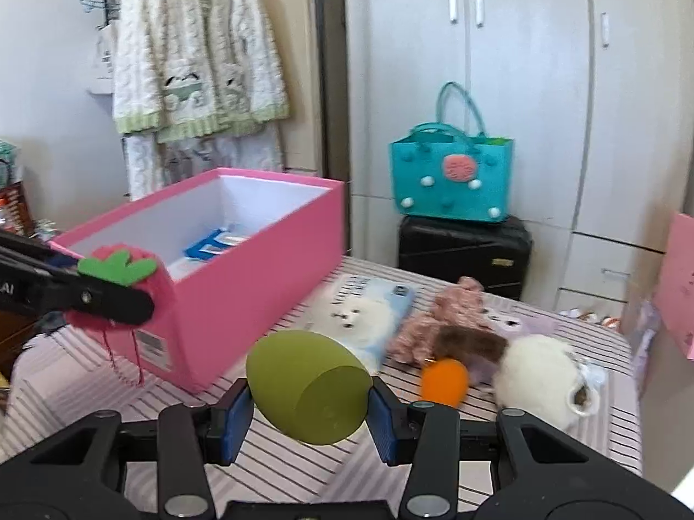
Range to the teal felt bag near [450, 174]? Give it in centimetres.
about 90.5 cm
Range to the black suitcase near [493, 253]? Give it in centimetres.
about 93.1 cm
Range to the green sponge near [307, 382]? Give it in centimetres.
about 12.4 cm
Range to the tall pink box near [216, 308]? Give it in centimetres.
about 33.1 cm
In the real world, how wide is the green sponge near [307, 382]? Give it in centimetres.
about 4.6 cm
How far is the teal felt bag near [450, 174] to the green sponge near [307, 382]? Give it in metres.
about 0.911 m
